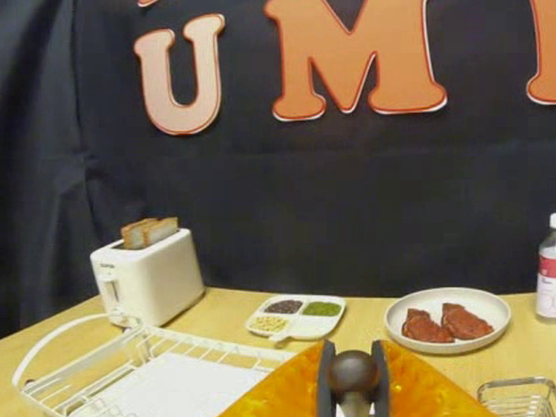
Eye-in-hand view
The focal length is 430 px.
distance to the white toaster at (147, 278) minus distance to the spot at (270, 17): -13.5 cm.
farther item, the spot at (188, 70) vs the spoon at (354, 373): The spot at (188, 70).
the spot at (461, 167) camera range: 72.5 cm.
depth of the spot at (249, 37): 86.2 cm.
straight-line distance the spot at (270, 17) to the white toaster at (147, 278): 63.6 cm.
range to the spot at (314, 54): 80.3 cm.
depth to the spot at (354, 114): 79.4 cm.
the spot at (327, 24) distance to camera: 77.5 cm.
